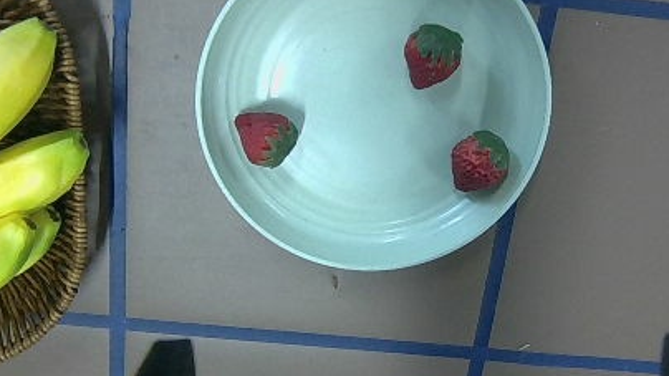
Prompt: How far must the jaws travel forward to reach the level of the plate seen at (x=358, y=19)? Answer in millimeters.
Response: The remaining forward travel before the fingers are even with the plate seen at (x=358, y=19) is 293 millimeters.

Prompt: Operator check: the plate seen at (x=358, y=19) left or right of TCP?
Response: In this image, the plate seen at (x=358, y=19) sits on the gripper's left.

